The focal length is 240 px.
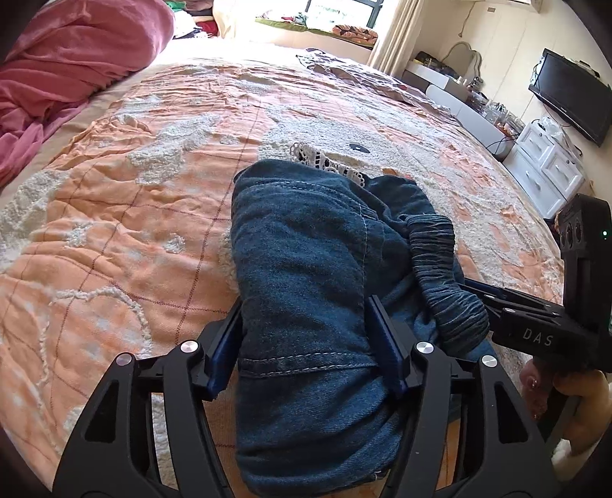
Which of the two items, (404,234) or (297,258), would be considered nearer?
(297,258)

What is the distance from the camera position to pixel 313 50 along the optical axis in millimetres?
1120

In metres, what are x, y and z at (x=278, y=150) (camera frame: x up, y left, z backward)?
(0.104, 0.029, -0.244)

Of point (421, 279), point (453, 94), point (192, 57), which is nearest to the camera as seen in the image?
point (421, 279)

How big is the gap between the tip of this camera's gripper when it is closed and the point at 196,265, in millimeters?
74

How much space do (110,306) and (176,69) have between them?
62.8 cm

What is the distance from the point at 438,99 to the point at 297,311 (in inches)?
94.02

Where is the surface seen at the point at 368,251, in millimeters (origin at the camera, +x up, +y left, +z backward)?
(-3, -31, -114)

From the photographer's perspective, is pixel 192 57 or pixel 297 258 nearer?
pixel 297 258

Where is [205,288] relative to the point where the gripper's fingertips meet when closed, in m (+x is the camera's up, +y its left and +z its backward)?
(0.008, 0.061, -0.003)

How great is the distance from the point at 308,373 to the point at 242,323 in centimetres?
3.9

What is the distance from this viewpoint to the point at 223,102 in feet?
1.042

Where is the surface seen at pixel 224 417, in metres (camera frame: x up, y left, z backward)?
(-0.085, 0.040, -0.088)

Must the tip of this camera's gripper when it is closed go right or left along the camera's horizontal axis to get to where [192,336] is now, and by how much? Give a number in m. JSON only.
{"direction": "left", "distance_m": 0.061}

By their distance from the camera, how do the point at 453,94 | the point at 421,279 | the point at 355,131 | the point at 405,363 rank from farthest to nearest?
the point at 453,94 → the point at 355,131 → the point at 421,279 → the point at 405,363

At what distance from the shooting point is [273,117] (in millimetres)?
311

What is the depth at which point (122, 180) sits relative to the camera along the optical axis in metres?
0.162

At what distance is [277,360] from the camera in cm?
6.9

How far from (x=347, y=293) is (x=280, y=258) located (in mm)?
30

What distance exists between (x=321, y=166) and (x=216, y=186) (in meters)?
0.090

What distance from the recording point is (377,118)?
0.428 meters

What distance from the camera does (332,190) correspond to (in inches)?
5.09

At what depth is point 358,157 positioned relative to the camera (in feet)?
0.916

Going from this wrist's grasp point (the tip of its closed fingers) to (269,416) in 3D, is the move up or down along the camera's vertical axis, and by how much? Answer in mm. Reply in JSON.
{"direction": "down", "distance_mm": 20}

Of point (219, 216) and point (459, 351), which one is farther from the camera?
point (219, 216)

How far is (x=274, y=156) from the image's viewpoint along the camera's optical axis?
23.5cm

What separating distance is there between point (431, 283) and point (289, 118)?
30.8 cm
